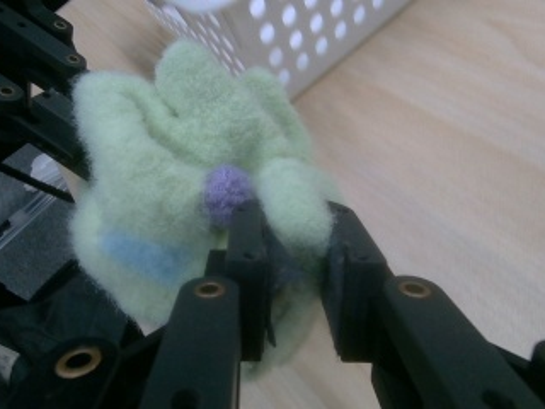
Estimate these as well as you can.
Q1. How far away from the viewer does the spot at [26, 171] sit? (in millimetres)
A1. 1327

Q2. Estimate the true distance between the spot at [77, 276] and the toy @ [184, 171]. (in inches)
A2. 11.8

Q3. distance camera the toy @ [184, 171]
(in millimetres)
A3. 100

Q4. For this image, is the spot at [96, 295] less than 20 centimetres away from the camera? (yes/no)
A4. no

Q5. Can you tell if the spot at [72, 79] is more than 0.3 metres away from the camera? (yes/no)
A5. no

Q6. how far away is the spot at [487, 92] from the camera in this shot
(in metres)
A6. 0.194

